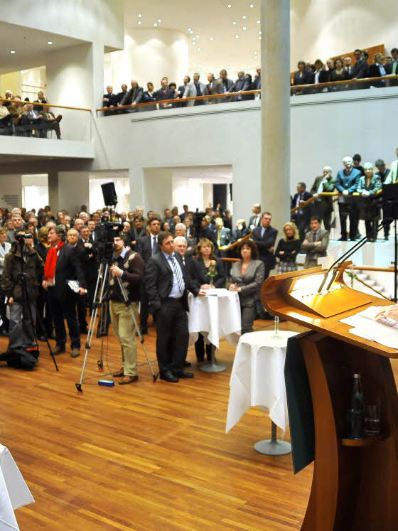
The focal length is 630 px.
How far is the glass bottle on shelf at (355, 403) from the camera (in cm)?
265.0
